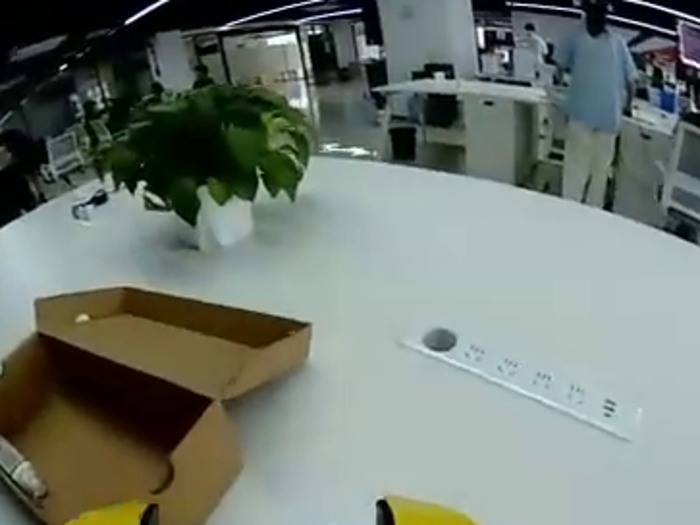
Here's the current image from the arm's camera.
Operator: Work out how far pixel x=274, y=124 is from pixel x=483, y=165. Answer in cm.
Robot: 264.8
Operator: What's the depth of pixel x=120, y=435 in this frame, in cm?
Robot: 34.5
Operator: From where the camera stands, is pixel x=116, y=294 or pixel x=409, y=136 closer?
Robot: pixel x=116, y=294
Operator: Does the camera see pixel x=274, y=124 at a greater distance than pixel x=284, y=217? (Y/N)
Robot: N.
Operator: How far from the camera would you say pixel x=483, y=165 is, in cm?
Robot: 296.1
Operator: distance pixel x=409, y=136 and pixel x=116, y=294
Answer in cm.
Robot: 377.8
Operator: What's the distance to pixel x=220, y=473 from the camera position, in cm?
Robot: 28.3
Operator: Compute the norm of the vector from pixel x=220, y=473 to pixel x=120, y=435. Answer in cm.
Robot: 14.8
